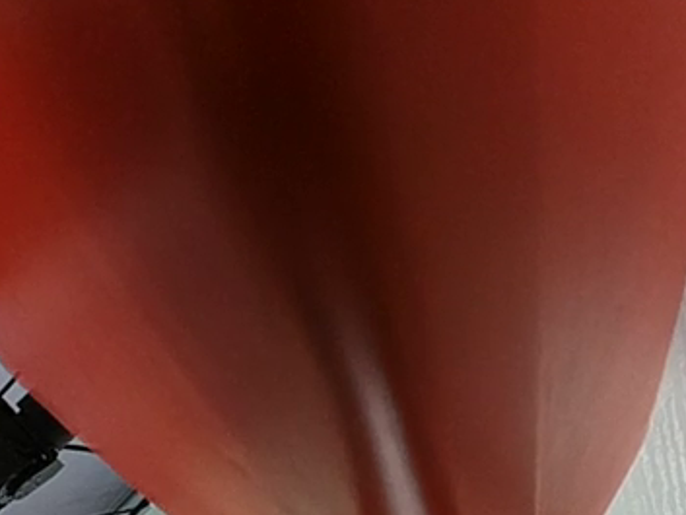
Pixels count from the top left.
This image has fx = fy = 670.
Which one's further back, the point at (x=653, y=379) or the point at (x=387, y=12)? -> the point at (x=653, y=379)
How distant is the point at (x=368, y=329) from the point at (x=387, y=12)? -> ~2.4 centimetres
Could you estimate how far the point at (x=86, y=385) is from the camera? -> ~13.3 centimetres
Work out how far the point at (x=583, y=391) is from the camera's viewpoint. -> ~7.3 centimetres
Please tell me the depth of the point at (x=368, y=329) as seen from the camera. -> ~5.2 centimetres
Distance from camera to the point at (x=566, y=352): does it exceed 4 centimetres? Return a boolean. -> true
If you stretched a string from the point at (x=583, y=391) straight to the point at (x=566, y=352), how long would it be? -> ~1.1 centimetres
